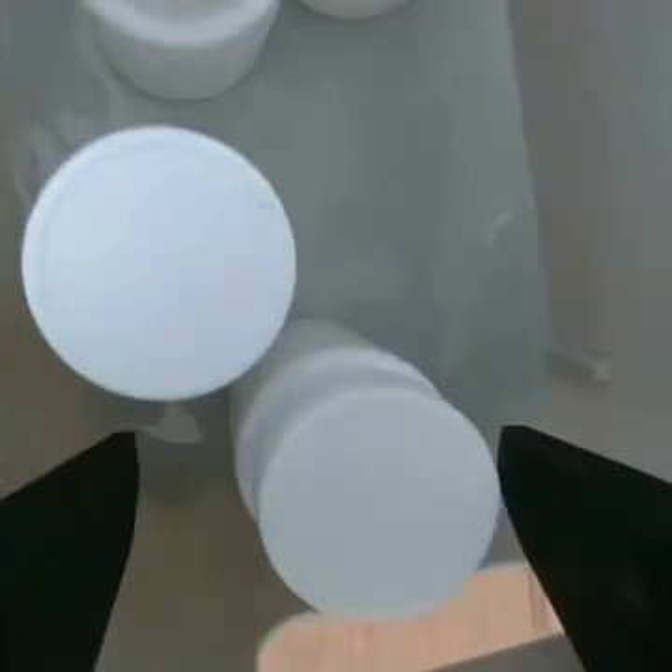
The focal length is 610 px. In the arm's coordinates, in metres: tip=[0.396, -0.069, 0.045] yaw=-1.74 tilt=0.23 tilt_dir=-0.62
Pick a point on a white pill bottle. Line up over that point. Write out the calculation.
White pill bottle: at (363, 490)
Where the gripper would land: (314, 447)
Gap right in the image ≈ 0.002 m
Gap up in the image ≈ 0.002 m
Image right, in the arm's axes = (cos(yaw), sin(yaw)) = (cos(-1.74), sin(-1.74)) = (-0.168, -0.986)
Image up, in the arm's axes = (-sin(yaw), cos(yaw)) = (0.986, -0.168)
Move = gap right · image right + gap up · image up = 0.002 · (-0.168, -0.986) + 0.002 · (0.986, -0.168) = (0.002, -0.002) m
Target = tip + move = (0.396, -0.069) + (0.002, -0.002) = (0.398, -0.071) m
Distance to move = √(0.002² + (-0.002)²) = 0.003 m
Lined up before the move (within 0.02 m)? 0.003 < 0.02, so yes
